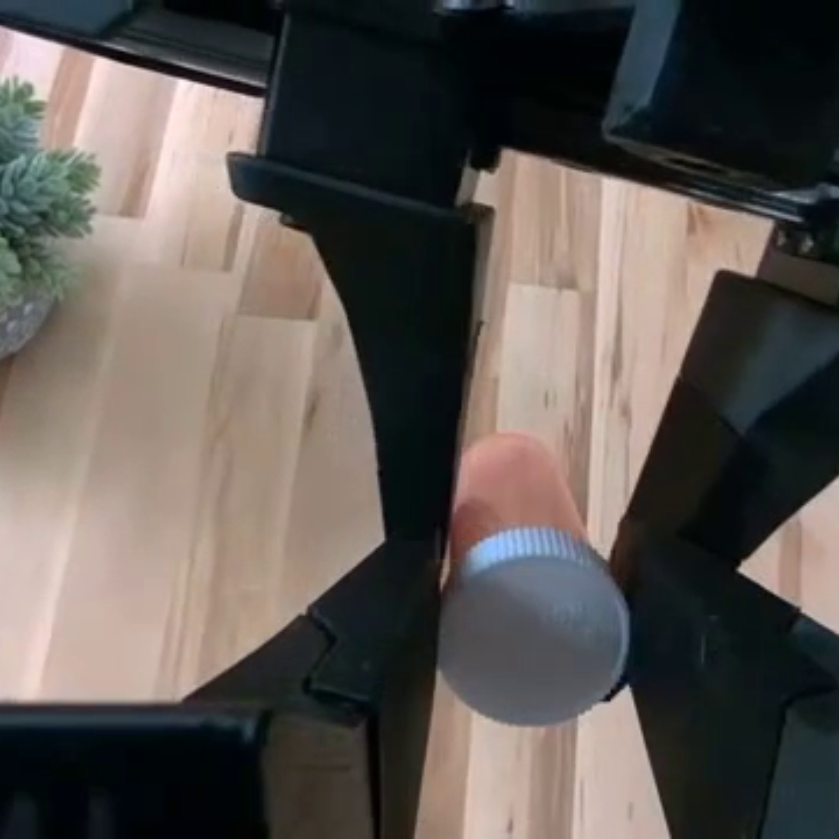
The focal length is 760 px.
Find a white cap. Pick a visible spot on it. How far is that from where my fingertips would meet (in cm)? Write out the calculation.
Where the fingertips would meet: pixel (536, 557), depth ≈ 11.0 cm
White cap: pixel (537, 630), depth ≈ 9.3 cm
Forward = object depth − fingertip depth = 9.3 − 11.0 = -1.7 cm
Right of the fingertips ≈ -0.1 cm
Down from the fingertips ≈ 0.6 cm
Distance = √(forward² + right² + down²) = √((-1.7)² + (-0.1)² + 0.6²) = 1.8 cm
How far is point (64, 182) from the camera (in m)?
0.273
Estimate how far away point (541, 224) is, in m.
0.377
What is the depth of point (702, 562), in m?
0.090
